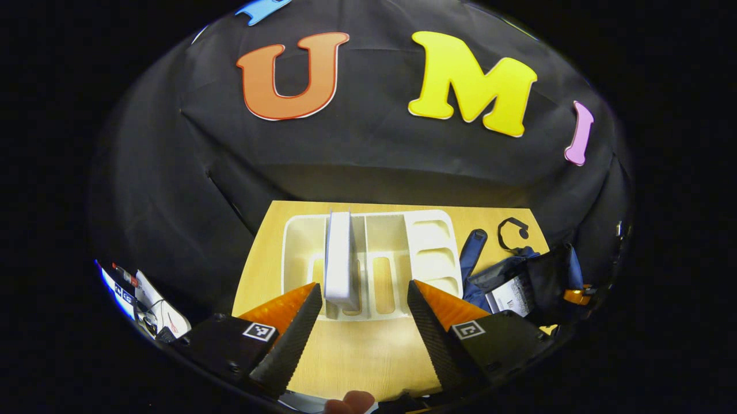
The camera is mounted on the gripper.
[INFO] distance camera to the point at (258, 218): 0.739 metres
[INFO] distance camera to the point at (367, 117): 0.366 metres
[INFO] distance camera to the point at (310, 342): 0.289 metres
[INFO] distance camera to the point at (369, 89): 0.309 metres
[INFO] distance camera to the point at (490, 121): 0.324 metres
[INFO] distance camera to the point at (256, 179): 0.552 metres
